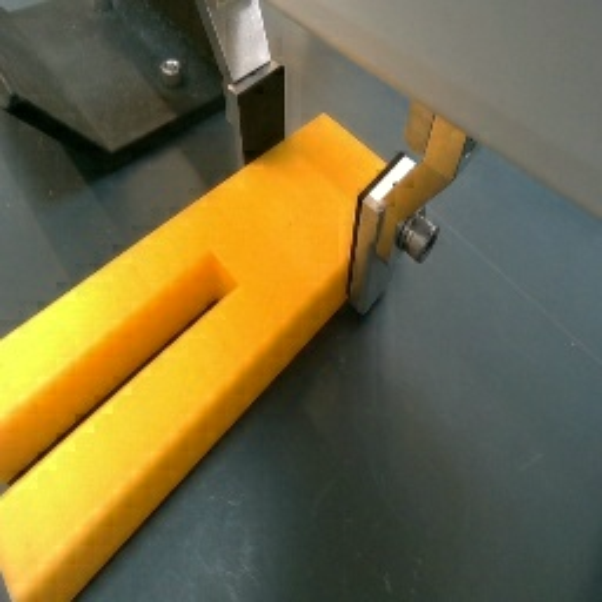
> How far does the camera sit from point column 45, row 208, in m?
0.151 m
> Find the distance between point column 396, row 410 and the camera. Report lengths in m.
0.123 m
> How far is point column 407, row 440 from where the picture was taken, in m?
0.119 m
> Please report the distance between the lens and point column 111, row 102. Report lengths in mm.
176 mm
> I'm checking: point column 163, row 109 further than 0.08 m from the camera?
yes
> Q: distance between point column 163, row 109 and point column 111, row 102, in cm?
2.5 cm
